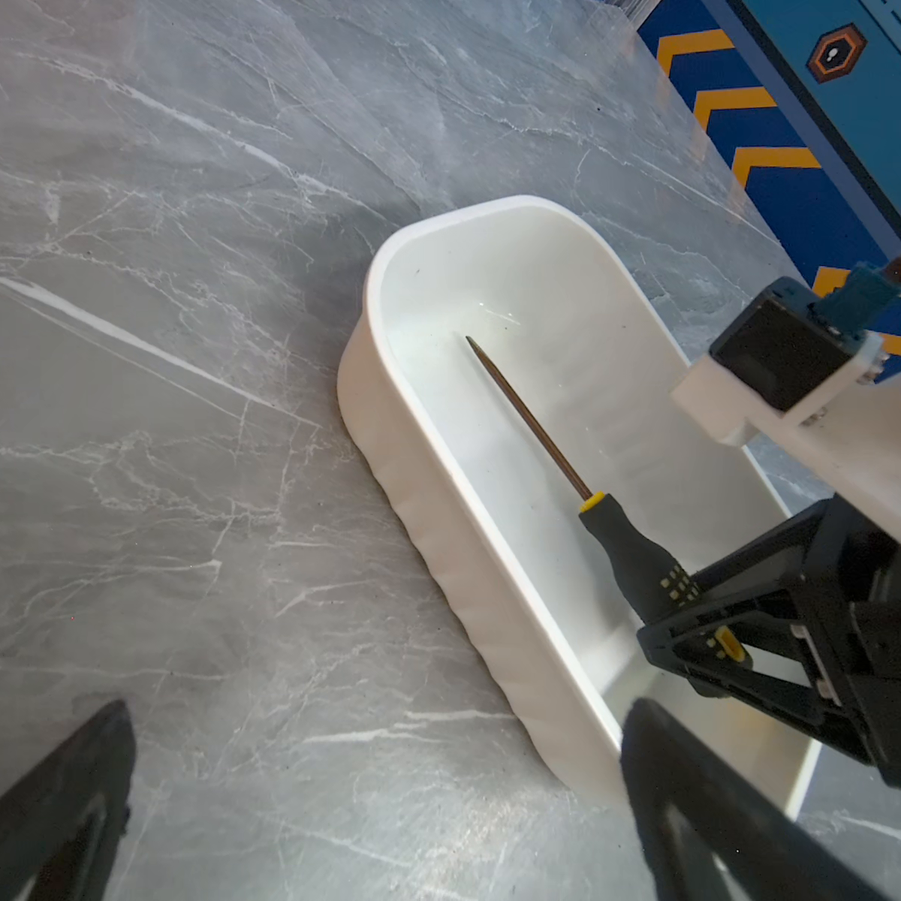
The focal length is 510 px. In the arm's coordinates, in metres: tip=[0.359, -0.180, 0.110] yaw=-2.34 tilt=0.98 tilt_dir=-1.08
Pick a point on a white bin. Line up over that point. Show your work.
White bin: at (428, 500)
Where the gripper would land: (263, 721)
Error right in the picture ~ 0.046 m
Error up in the picture ~ 0.069 m
Picture right, in the arm's axes = (cos(yaw), sin(yaw)) = (cos(-2.34), sin(-2.34)) = (-0.696, -0.718)
Picture up, in the arm's axes = (-sin(yaw), cos(yaw)) = (0.718, -0.696)
Move = error right * picture right + error up * picture up = 0.046 * (-0.696, -0.718) + 0.069 * (0.718, -0.696) = (0.018, -0.081) m
Goal = tip + move = (0.359, -0.180) + (0.018, -0.081) = (0.377, -0.261) m
Length of the move = sqrt(0.018**2 + (-0.081)**2) = 0.083 m
Lined up before moving (within 0.02 m)? 0.083 >= 0.02, so no
